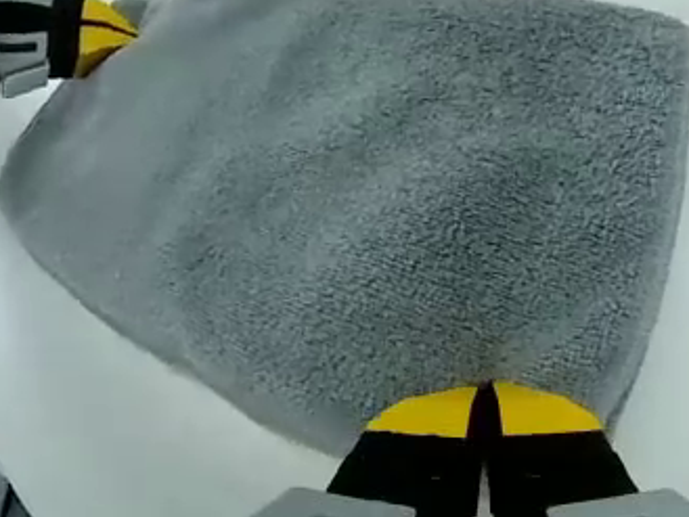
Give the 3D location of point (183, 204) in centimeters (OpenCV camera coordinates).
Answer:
(-6.2, -1.8, 16.1)

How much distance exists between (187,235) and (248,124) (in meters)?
0.046

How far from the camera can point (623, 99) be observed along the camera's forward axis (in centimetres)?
11.1

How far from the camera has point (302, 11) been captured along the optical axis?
16.0 centimetres

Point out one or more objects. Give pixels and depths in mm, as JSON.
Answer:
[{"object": "grey towel", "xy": [386, 193], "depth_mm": 128}]

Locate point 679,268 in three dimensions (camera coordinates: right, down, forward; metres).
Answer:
(0.105, 0.007, 0.112)

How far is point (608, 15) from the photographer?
0.116 meters

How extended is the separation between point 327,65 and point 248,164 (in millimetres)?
45

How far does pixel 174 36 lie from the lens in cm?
18.8

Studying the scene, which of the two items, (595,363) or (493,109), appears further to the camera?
(493,109)

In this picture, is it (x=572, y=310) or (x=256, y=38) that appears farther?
(x=256, y=38)

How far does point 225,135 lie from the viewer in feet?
0.525

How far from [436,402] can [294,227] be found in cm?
6.8

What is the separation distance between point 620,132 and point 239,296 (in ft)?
0.424

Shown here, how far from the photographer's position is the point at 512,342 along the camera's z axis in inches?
4.27

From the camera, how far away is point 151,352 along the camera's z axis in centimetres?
16.5

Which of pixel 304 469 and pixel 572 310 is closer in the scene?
pixel 572 310

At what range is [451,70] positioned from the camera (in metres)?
0.131
